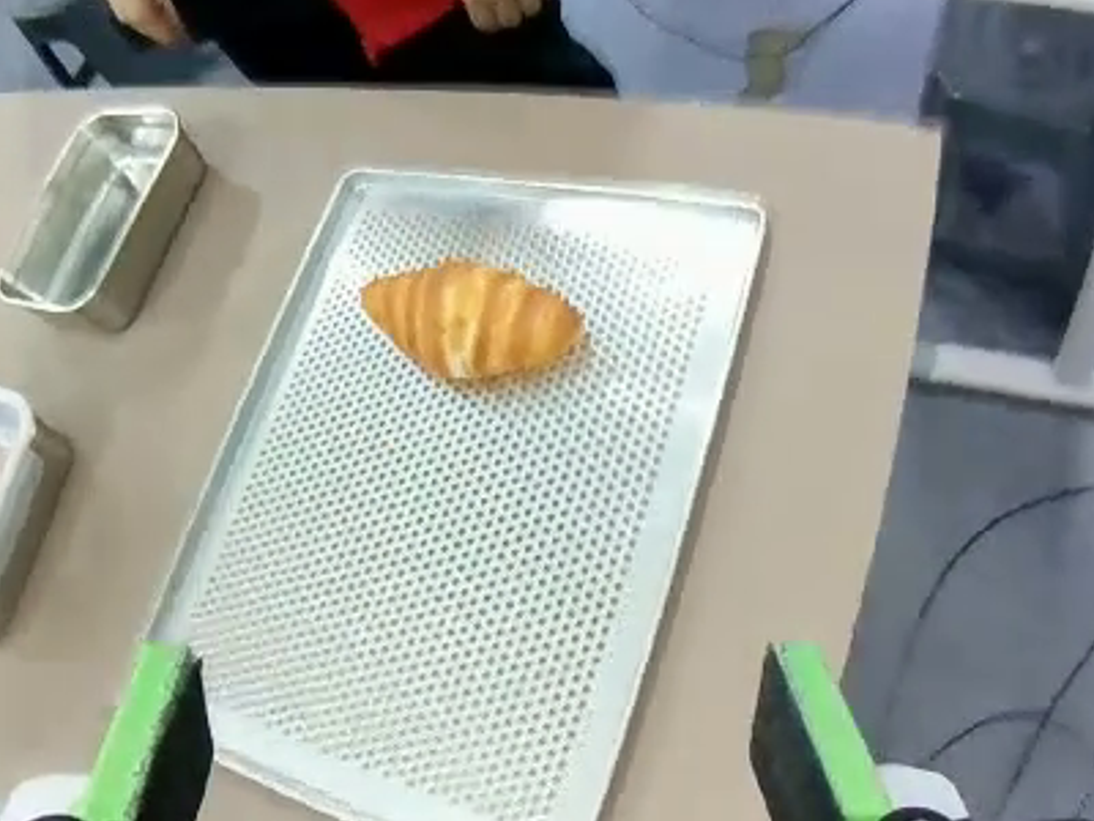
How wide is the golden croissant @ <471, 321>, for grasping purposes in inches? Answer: 2.7 inches.
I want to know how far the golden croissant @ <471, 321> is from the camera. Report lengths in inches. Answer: 22.5 inches.
